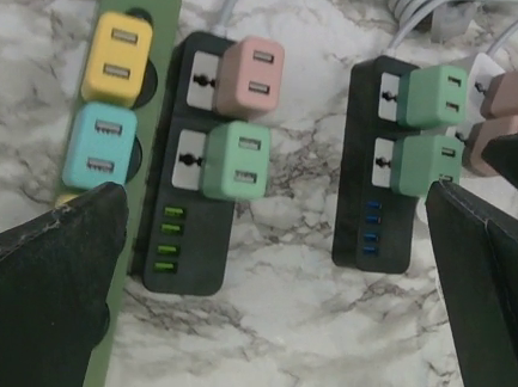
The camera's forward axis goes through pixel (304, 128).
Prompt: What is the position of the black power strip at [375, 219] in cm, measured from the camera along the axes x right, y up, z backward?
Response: (5.0, -6.4, -36.8)

